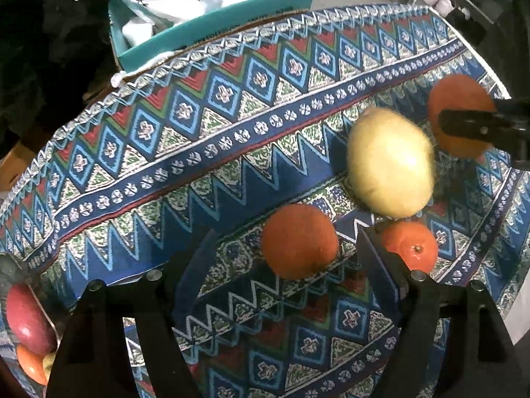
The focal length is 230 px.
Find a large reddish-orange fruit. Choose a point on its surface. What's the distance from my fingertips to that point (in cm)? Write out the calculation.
Where the fingertips would meet: pixel (285, 228), depth ≈ 13.1 cm
Large reddish-orange fruit: pixel (300, 244), depth ≈ 11.6 cm
Forward = object depth − fingertip depth = 11.6 − 13.1 = -1.5 cm
Right of the fingertips ≈ 0.8 cm
Down from the fingertips ≈ 0.5 cm
Distance = √(forward² + right² + down²) = √((-1.5)² + 0.8² + 0.5²) = 1.8 cm
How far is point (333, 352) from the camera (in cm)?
12.3
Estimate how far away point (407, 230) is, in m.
0.13
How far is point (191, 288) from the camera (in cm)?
7.4
